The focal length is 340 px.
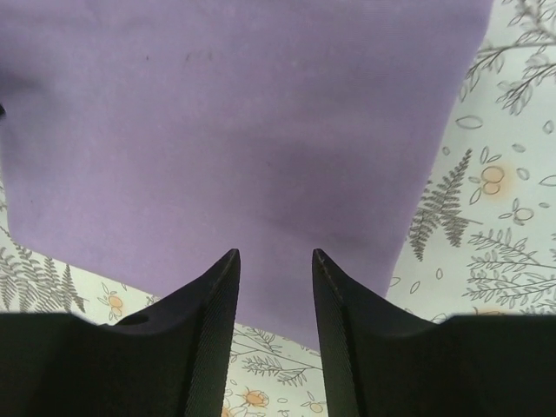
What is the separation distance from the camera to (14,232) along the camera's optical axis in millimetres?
253

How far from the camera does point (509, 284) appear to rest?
171 millimetres

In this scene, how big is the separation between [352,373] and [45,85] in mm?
228

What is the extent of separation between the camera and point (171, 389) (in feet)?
0.204

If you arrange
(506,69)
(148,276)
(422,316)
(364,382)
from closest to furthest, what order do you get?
1. (364,382)
2. (506,69)
3. (422,316)
4. (148,276)

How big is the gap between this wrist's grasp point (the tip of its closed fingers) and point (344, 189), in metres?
0.052

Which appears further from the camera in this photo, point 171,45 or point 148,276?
point 148,276

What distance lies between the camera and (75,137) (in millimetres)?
206

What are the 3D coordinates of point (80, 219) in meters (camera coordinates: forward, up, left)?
(0.228, -0.005, 0.133)

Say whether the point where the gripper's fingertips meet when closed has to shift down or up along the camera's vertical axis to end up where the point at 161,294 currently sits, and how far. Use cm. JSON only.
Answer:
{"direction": "down", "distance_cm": 3.7}

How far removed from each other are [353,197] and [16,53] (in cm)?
21.0

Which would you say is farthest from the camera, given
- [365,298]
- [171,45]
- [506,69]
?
[171,45]

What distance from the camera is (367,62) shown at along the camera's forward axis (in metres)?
0.148

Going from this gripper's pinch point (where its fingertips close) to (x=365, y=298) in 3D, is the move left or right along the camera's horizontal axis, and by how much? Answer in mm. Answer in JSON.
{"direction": "right", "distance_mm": 25}

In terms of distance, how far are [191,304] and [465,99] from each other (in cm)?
14.0

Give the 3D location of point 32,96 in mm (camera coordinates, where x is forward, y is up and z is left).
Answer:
(205, 70, 149)

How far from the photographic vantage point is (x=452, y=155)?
157mm

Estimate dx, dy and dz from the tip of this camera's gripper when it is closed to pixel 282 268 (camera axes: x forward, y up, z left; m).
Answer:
(0.049, -0.013, -0.004)

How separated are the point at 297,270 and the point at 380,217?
0.056 m

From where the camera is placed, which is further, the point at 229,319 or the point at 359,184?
the point at 359,184

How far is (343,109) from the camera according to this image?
15.8 centimetres

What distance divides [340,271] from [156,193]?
0.131m

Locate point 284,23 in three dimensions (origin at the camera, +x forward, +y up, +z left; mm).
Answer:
(151, 84, -3)

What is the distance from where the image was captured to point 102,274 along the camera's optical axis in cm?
24.4

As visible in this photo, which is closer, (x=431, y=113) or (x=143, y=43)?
(x=431, y=113)

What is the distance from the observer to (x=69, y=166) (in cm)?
21.4
